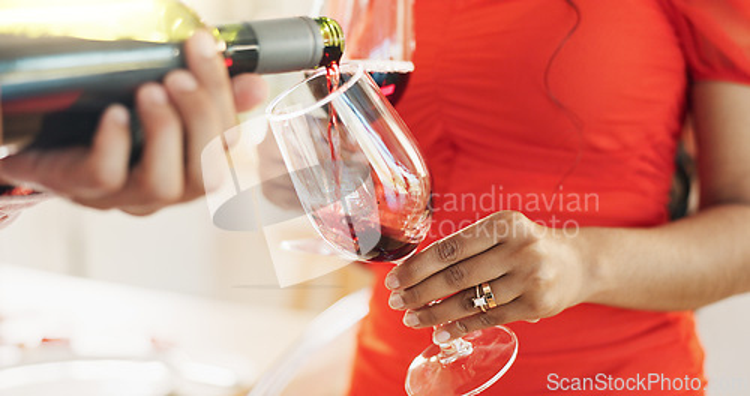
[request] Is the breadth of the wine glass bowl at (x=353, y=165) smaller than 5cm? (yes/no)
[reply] No
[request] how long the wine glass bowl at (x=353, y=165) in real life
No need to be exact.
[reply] 11cm
